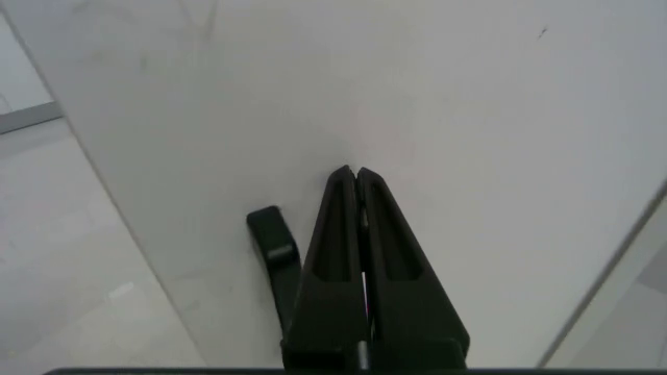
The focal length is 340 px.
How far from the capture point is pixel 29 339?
2.516 ft

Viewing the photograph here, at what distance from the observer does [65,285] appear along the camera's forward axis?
873mm

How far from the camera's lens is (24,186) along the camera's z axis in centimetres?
117.7
